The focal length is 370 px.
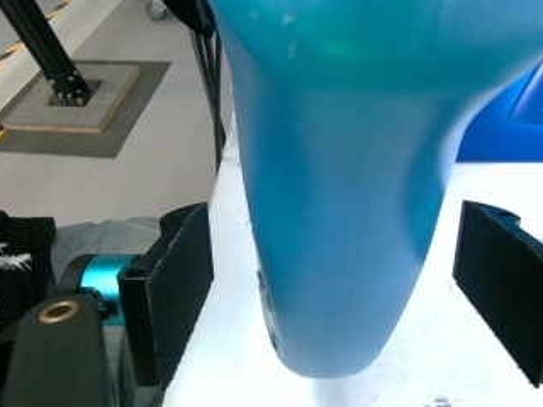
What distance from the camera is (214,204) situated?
316 mm

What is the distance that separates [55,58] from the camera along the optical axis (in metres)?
1.419

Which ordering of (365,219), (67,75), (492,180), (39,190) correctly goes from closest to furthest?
(365,219) < (492,180) < (39,190) < (67,75)

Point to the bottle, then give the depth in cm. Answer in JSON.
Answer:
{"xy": [335, 195], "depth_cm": 7.5}

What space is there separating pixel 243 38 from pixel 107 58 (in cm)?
195.7

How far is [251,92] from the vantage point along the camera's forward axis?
6.6 cm

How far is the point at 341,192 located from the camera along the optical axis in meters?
0.074

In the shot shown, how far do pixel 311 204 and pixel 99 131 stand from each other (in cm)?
152.3

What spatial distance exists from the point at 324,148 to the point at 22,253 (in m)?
0.411

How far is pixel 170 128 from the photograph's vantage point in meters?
1.413

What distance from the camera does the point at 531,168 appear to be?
1.029 feet

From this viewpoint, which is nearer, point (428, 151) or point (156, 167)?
point (428, 151)

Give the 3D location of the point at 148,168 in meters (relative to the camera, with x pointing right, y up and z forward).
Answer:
(-0.417, 0.119, 1.288)

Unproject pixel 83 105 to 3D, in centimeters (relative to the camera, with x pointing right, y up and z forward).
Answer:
(-74.1, 38.8, 150.8)

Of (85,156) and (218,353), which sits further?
(85,156)

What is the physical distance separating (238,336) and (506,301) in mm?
194

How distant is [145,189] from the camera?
1.231 meters

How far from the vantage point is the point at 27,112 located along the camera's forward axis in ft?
4.958
